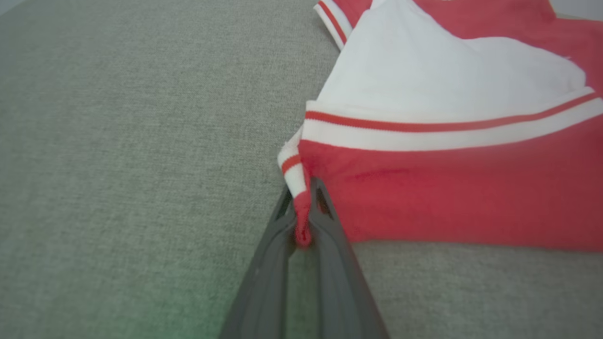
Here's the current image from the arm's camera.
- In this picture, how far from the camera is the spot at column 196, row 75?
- about 136 millimeters
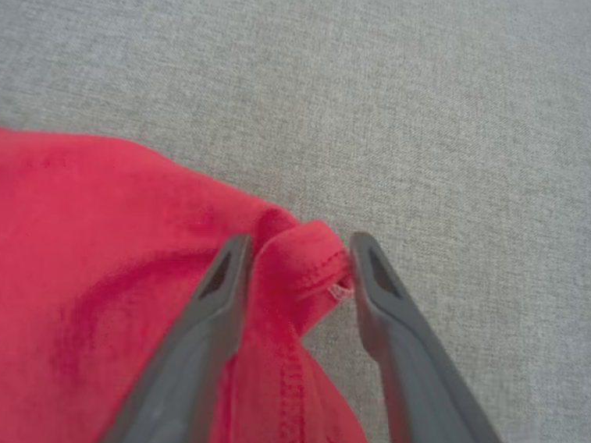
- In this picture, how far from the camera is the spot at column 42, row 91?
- about 124 millimeters
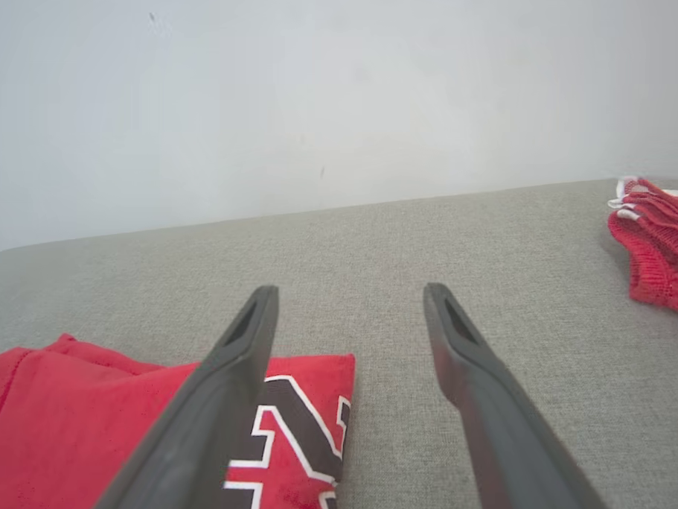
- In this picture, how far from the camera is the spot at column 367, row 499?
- about 157 millimeters
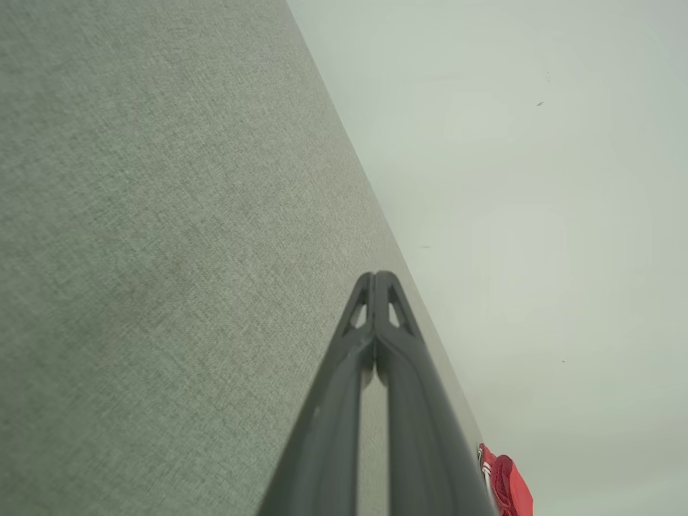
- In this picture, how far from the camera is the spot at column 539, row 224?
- about 577 millimeters
